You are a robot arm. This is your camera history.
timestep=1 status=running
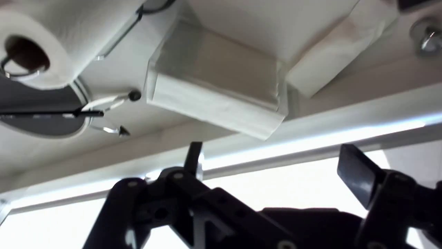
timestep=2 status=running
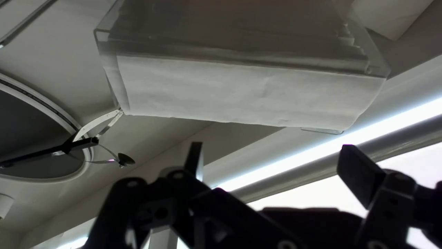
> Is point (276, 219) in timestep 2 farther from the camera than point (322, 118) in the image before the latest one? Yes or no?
no
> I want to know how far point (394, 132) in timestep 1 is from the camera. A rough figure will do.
55 cm
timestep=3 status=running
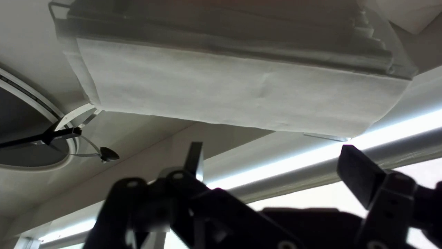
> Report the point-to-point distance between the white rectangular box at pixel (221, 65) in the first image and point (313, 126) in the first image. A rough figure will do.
27 cm
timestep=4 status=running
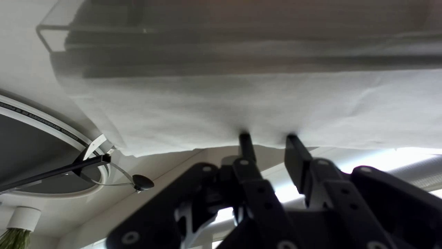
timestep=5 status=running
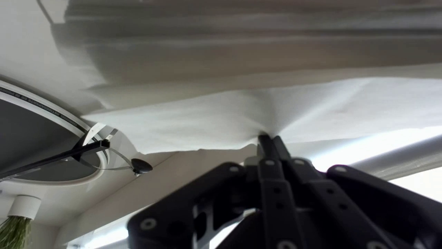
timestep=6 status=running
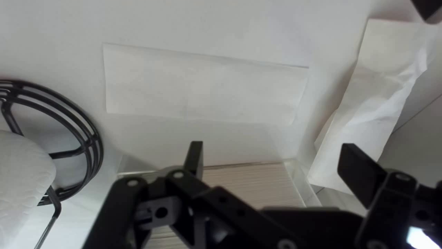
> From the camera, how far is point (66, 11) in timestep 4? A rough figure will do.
12 cm
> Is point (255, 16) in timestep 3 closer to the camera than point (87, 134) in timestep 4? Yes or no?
yes
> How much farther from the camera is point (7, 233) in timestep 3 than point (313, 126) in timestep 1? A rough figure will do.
57 cm
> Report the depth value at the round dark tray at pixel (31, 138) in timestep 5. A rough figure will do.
51 cm
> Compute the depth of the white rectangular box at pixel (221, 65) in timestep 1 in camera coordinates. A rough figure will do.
48 cm
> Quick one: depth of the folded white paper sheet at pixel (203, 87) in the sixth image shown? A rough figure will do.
31 cm
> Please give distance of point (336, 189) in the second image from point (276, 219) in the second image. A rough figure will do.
39 cm
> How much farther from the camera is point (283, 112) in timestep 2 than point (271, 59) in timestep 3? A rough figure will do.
9 cm
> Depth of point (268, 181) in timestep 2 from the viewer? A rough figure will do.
51 cm
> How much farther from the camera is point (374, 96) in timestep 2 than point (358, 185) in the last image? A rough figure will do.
10 cm
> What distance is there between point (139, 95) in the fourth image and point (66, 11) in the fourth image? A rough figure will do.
5 cm
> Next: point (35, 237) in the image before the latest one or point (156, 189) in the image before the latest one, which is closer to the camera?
point (156, 189) in the image before the latest one
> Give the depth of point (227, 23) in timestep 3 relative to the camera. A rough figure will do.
19 cm
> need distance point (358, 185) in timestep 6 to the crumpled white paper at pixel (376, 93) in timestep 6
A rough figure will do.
21 cm
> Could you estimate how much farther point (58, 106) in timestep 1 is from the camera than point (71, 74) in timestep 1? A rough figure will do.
47 cm
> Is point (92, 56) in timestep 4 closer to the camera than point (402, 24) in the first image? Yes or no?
yes
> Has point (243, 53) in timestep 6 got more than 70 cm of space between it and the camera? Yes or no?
no
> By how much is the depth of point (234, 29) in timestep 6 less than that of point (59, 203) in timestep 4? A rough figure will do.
57 cm
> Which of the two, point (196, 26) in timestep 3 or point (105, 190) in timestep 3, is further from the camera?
point (105, 190) in timestep 3
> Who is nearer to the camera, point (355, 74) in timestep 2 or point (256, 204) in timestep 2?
point (355, 74) in timestep 2
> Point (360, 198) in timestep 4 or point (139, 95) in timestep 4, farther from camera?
point (139, 95) in timestep 4
